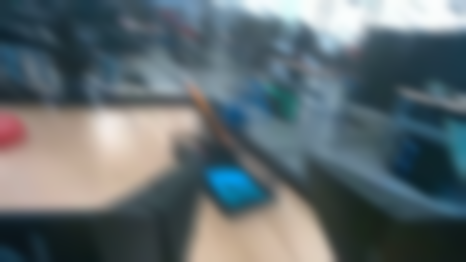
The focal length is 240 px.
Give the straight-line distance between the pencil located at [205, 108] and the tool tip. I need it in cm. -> Approximately 35.8 cm.
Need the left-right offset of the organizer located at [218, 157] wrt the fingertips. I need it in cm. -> 3.6 cm left.
